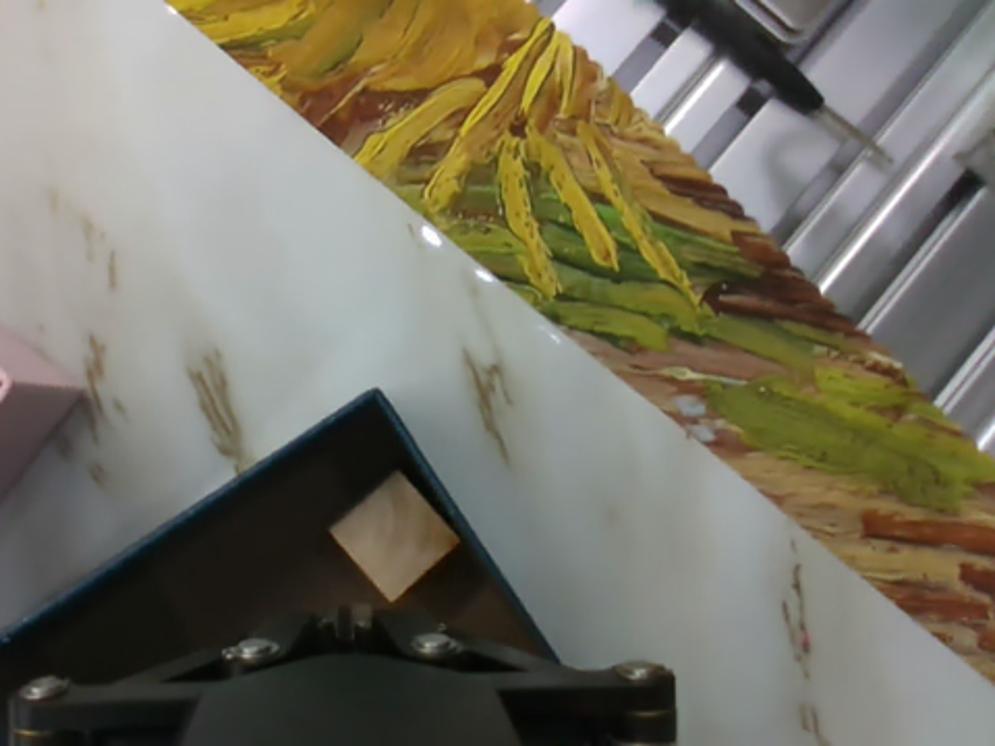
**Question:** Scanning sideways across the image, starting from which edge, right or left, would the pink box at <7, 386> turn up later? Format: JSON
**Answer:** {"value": "right"}

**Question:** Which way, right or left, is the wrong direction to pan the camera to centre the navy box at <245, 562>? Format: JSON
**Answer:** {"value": "right"}

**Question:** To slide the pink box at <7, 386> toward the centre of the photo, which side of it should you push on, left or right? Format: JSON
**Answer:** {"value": "left"}

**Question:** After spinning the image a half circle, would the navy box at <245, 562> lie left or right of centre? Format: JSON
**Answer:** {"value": "right"}

